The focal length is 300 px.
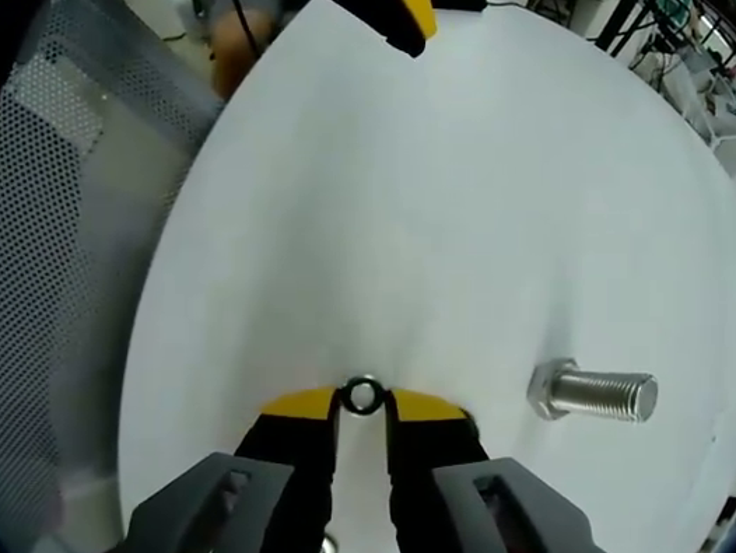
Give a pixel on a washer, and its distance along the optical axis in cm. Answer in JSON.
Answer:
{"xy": [364, 382], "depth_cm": 12.6}

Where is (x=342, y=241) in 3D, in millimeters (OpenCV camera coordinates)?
(-12, -16, 139)

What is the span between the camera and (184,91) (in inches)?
5.15

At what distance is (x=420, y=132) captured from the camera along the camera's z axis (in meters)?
0.155

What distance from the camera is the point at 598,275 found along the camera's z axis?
5.62 inches

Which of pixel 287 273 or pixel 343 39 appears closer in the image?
pixel 287 273

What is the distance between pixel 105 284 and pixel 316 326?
0.422ft

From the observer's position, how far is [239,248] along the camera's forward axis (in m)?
0.136

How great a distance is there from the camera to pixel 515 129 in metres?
0.161

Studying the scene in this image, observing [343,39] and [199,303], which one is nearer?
[199,303]

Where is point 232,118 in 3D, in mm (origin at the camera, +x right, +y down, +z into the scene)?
(-84, -99, 154)

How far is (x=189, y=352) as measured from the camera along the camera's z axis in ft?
0.407

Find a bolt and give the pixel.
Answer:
(592, 394)

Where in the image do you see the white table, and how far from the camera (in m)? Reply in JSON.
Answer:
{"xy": [452, 199], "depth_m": 0.147}

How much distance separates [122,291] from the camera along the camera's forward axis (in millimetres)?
131

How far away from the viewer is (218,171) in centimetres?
14.5

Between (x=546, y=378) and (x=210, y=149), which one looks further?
(x=210, y=149)

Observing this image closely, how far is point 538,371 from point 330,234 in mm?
125

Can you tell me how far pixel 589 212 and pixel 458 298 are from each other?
116 millimetres

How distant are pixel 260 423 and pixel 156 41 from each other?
201 mm
